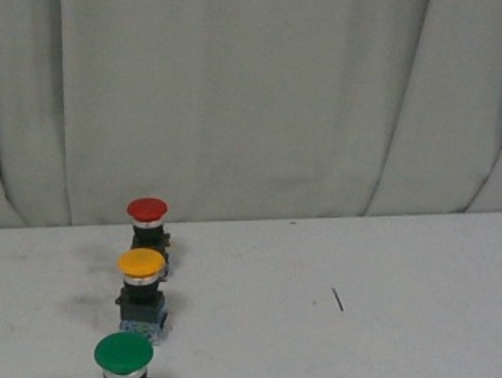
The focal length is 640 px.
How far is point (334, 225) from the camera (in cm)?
70.1
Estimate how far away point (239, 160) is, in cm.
66.2
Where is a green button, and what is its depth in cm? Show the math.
Location: (122, 353)
Endpoints: (95, 353), (152, 353)
Span in pixels = 152 − 95 = 57 px
True span ≈ 3.6 cm
Depth = focal length × true span ÷ span in pixels = 640 × 3.6 ÷ 57 = 40.4 cm
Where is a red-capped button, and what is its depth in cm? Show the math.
Location: (147, 209)
Endpoints: (127, 209), (167, 209)
Span in pixels = 167 − 127 = 40 px
True span ≈ 3.6 cm
Depth = focal length × true span ÷ span in pixels = 640 × 3.6 ÷ 40 = 57.6 cm
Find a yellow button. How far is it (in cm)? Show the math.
Location: (139, 263)
Endpoints: (119, 263), (163, 263)
Span in pixels = 163 − 119 = 44 px
True span ≈ 3.5 cm
Depth = focal length × true span ÷ span in pixels = 640 × 3.5 ÷ 44 = 50.9 cm
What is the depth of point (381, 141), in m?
0.655
